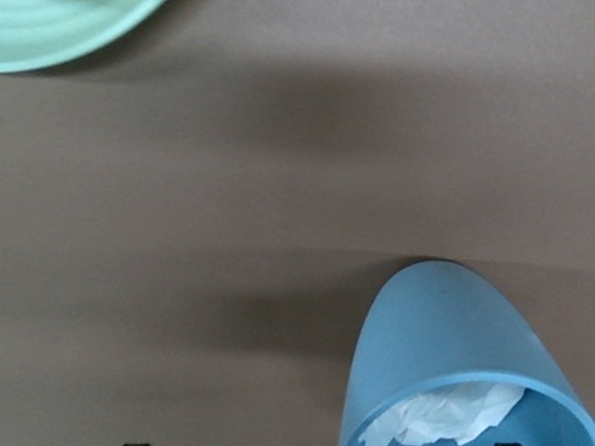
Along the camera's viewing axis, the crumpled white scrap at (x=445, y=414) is 21 centimeters out.
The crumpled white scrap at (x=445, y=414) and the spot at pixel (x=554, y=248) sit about 9 centimeters from each other.
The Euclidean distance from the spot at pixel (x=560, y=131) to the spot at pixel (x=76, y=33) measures 18 centimeters.
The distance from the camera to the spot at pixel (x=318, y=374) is 27 centimeters.
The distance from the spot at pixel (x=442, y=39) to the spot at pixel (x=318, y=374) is 16 centimeters.
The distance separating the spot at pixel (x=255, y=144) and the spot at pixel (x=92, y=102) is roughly 7 centimeters.
